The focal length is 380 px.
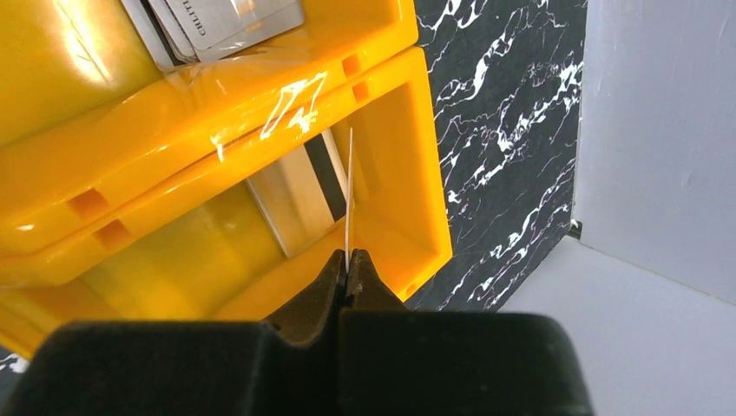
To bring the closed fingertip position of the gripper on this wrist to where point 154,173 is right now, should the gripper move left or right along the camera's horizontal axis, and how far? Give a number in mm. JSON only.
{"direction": "left", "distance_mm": 51}

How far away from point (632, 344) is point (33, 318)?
0.56m

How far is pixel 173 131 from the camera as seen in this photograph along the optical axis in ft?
0.34

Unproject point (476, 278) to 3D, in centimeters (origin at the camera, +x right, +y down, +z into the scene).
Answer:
(11.9, 7.4, 41.7)

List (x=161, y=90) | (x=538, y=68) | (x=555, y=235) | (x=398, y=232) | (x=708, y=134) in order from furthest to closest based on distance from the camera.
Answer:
(x=555, y=235), (x=708, y=134), (x=538, y=68), (x=398, y=232), (x=161, y=90)

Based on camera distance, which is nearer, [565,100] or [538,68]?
[538,68]

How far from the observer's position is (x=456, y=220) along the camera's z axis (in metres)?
0.35

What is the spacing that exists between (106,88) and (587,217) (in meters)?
0.61

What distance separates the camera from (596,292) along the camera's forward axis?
529mm

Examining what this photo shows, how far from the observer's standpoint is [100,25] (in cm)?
14.0

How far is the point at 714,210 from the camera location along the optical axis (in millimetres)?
416

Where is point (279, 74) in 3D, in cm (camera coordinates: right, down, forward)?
(-2.9, -4.4, 12.0)

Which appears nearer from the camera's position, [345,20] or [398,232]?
[345,20]

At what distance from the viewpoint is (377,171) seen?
206 millimetres

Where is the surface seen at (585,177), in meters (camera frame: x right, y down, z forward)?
(0.306, -0.049, 0.528)

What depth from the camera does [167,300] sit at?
197mm

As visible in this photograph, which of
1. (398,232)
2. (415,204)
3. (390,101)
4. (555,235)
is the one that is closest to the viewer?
(390,101)

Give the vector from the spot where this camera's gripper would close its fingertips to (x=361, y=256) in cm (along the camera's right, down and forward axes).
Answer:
(0.5, -0.2, -1.9)

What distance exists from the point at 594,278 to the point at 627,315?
0.228 ft

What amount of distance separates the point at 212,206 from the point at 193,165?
0.09m

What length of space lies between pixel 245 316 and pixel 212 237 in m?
0.05

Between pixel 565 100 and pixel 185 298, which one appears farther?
pixel 565 100

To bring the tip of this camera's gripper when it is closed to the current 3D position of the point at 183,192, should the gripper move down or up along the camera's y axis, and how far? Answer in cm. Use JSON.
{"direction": "up", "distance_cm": 2.3}

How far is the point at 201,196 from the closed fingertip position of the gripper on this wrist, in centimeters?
6.0

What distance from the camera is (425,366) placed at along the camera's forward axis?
1.20 inches

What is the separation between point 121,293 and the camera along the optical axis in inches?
7.08

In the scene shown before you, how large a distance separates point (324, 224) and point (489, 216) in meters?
0.21
